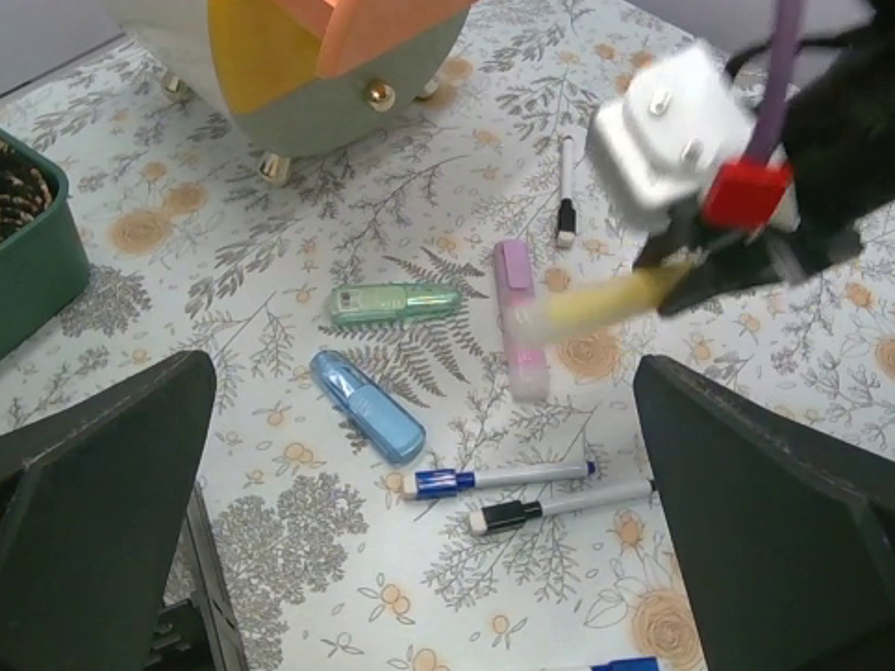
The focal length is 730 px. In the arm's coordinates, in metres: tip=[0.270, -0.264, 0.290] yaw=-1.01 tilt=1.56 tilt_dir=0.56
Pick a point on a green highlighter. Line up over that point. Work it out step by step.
Green highlighter: at (397, 303)
Where the gripper would land: (380, 659)
Gap right in the picture ≈ -0.001 m
Gap up in the picture ≈ 0.205 m
Picture right, in the arm's axes = (cos(yaw), sin(yaw)) = (cos(-1.01), sin(-1.01)) = (0.532, -0.847)
Picture up, in the arm's axes = (-sin(yaw), cos(yaw)) = (0.847, 0.532)
Move = gap right · picture right + gap up · picture up = -0.001 · (0.532, -0.847) + 0.205 · (0.847, 0.532) = (0.173, 0.110) m
New position = tip + move = (0.270, -0.264) + (0.173, 0.110) = (0.443, -0.154) m
Distance to move = √(0.173² + 0.110²) = 0.205 m
Lined up before the move (within 0.02 m)? 0.205 ≥ 0.02, so no
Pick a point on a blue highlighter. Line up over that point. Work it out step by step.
Blue highlighter: at (397, 434)
Where the gripper would land: (380, 659)
Gap right in the picture ≈ 0.002 m
Gap up in the picture ≈ 0.113 m
Picture right, in the arm's axes = (cos(yaw), sin(yaw)) = (cos(-1.01), sin(-1.01)) = (0.532, -0.847)
Picture up, in the arm's axes = (-sin(yaw), cos(yaw)) = (0.847, 0.532)
Move = gap right · picture right + gap up · picture up = 0.002 · (0.532, -0.847) + 0.113 · (0.847, 0.532) = (0.097, 0.058) m
New position = tip + move = (0.270, -0.264) + (0.097, 0.058) = (0.367, -0.206) m
Distance to move = √(0.097² + 0.058²) = 0.113 m
Lined up before the move (within 0.02 m)? 0.113 ≥ 0.02, so no
